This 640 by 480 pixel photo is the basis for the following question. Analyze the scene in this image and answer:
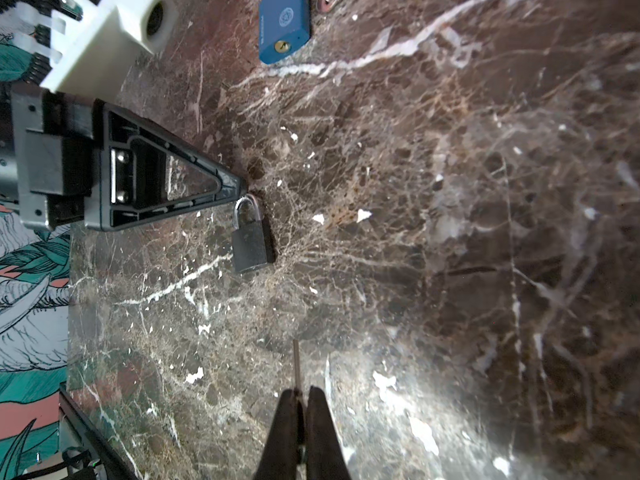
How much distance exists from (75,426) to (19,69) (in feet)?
2.13

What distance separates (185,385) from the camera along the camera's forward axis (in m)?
0.24

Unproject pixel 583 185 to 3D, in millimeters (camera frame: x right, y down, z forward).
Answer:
(89, -17, 101)

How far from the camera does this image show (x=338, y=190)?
0.512 feet

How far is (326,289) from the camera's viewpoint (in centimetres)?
15.7

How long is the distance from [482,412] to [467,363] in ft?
0.06

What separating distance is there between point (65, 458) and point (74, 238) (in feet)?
1.14

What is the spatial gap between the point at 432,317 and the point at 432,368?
2.1 centimetres

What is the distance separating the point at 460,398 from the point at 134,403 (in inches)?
14.04

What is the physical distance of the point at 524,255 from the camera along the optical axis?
108 mm

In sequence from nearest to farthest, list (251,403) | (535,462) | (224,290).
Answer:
(535,462) < (251,403) < (224,290)

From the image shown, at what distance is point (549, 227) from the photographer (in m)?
0.10

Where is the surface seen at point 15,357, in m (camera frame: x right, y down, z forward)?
(-0.585, 0.209, 0.468)

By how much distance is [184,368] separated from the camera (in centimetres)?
24.2

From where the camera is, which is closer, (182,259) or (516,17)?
(516,17)

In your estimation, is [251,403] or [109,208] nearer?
[109,208]

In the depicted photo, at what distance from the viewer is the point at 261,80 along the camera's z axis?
197 millimetres

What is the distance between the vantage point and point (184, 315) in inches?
9.67

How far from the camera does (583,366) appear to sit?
0.321 ft

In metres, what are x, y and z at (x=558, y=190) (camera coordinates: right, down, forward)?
(0.084, -0.016, 0.104)

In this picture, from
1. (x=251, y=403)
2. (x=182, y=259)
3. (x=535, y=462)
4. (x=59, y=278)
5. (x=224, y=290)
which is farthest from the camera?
(x=59, y=278)

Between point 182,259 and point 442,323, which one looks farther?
point 182,259

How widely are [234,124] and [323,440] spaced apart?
8.28 inches
